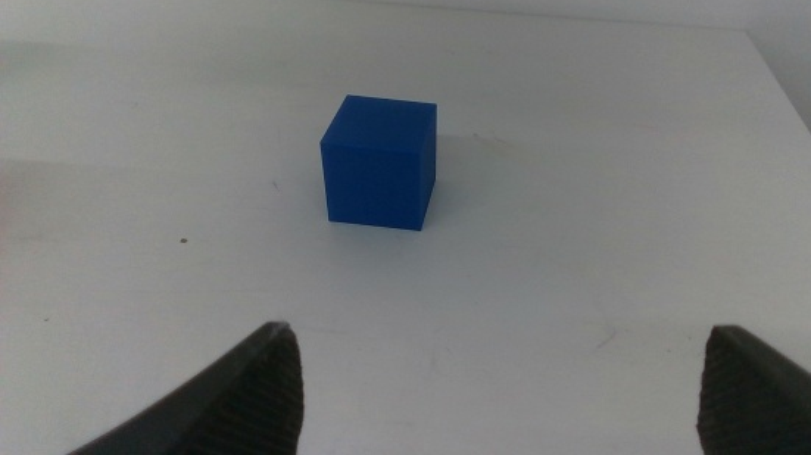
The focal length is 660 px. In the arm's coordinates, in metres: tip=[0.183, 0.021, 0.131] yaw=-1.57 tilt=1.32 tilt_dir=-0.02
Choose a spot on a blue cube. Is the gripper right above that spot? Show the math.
Blue cube: pixel (379, 162)
Spot straight below the gripper: below the image
Gap right in the image ≈ -0.049 m
Gap up in the image ≈ 0.208 m
Image right, in the arm's axes = (cos(yaw), sin(yaw)) = (cos(-1.57), sin(-1.57)) = (0.001, -1.000)
Image up, in the arm's axes = (-sin(yaw), cos(yaw)) = (1.000, 0.001)
Move = gap right × image right + gap up × image up = -0.049 × (0.001, -1.000) + 0.208 × (1.000, 0.001) = (0.208, 0.049) m
Goal = tip + move = (0.183, 0.021) + (0.208, 0.049) = (0.391, 0.070) m
Distance to move = √(0.208² + 0.049²) = 0.214 m
Lined up (within 0.02 m)? 0.214 ≥ 0.02, so no
